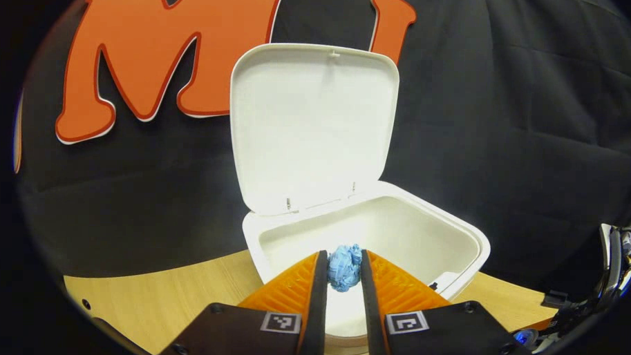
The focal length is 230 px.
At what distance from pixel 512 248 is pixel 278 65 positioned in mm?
1012

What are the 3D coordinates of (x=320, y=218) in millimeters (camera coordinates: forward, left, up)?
(272, -5, -58)

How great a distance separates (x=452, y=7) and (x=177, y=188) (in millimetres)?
918

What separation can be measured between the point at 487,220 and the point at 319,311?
2.878 ft

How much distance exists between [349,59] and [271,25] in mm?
154

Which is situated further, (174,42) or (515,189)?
(515,189)

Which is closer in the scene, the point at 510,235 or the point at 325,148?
the point at 325,148

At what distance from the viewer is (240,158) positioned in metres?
0.208

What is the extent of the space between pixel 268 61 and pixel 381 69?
135 millimetres

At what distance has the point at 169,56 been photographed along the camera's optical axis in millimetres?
194

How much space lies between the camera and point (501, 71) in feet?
1.559

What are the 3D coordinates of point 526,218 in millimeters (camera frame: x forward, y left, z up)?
(526, -770, -206)

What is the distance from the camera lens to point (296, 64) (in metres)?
0.183

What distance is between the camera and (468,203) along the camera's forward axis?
690 millimetres

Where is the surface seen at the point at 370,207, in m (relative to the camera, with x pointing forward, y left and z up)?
(0.306, -0.078, -0.050)

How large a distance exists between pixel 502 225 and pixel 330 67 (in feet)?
2.880

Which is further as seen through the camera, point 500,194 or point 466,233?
point 500,194

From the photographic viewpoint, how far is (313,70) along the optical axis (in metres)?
0.193

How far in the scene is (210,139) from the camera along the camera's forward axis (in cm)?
28.6

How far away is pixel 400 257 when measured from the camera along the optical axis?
11.77 inches

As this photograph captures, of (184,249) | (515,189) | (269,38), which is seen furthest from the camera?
(515,189)

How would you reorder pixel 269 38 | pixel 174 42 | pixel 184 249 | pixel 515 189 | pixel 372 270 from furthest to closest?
1. pixel 515 189
2. pixel 184 249
3. pixel 269 38
4. pixel 174 42
5. pixel 372 270

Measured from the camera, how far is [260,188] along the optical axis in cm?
23.4
